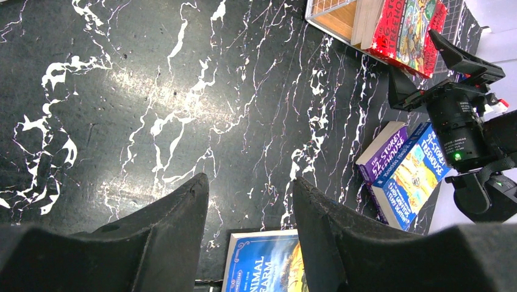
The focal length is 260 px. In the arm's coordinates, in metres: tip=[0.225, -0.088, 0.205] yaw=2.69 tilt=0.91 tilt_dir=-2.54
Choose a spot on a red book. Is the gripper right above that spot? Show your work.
Red book: pixel (401, 45)
Spot straight below the gripper: (163, 146)
Offset right in the picture ≈ 0.380 m
Offset up in the picture ≈ 0.158 m
Picture right, in the arm's axes = (cos(yaw), sin(yaw)) = (cos(2.69), sin(2.69)) = (-0.900, 0.436)
Picture up, in the arm's axes = (-sin(yaw), cos(yaw)) = (-0.436, -0.900)
Move = offset right · picture right + offset up · picture up = 0.380 · (-0.900, 0.436) + 0.158 · (-0.436, -0.900) = (-0.411, 0.023) m
Goal = tip + move = (0.225, -0.088) + (-0.411, 0.023) = (-0.186, -0.065) m
Distance to move = √((-0.411)² + 0.023²) = 0.412 m
Lined up (within 0.02 m)? 0.412 ≥ 0.02, so no
